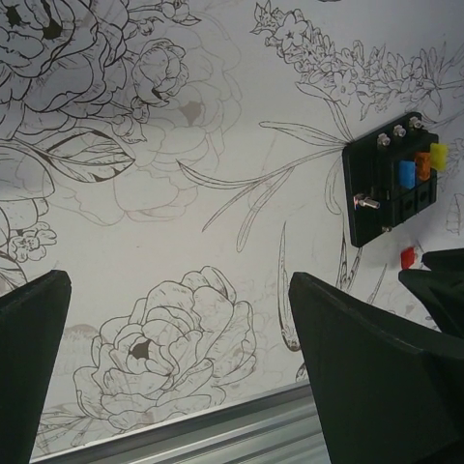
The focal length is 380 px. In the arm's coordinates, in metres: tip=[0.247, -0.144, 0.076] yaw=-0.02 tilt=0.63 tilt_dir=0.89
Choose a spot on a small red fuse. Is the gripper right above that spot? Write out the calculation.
Small red fuse: at (407, 256)
Where the gripper would land: (118, 220)
Offset right in the image ~ 0.260 m
Offset up in the image ~ -0.075 m
Image right, in the arm's axes = (cos(yaw), sin(yaw)) = (cos(-0.02), sin(-0.02)) = (1.000, -0.020)
Image up, in the arm's axes = (-sin(yaw), cos(yaw)) = (0.020, 1.000)
Move = offset right * image right + offset up * image up = 0.260 * (1.000, -0.020) + (-0.075) * (0.020, 1.000) = (0.259, -0.080) m
Target = tip + move = (0.247, -0.144) + (0.259, -0.080) = (0.506, -0.224) m
Distance to move = sqrt(0.259**2 + (-0.080)**2) = 0.271 m
Lined up (within 0.02 m)? 0.271 >= 0.02, so no
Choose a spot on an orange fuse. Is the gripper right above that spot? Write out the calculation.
Orange fuse: at (421, 159)
Where the gripper would land: (118, 220)
Offset right in the image ~ 0.207 m
Offset up in the image ~ 0.023 m
Image right, in the arm's axes = (cos(yaw), sin(yaw)) = (cos(-0.02), sin(-0.02)) = (1.000, -0.020)
Image up, in the arm's axes = (-sin(yaw), cos(yaw)) = (0.020, 1.000)
Move = offset right * image right + offset up * image up = 0.207 * (1.000, -0.020) + 0.023 * (0.020, 1.000) = (0.207, 0.019) m
Target = tip + move = (0.247, -0.144) + (0.207, 0.019) = (0.454, -0.125) m
Distance to move = sqrt(0.207**2 + 0.019**2) = 0.208 m
Lined up (within 0.02 m)? 0.208 >= 0.02, so no
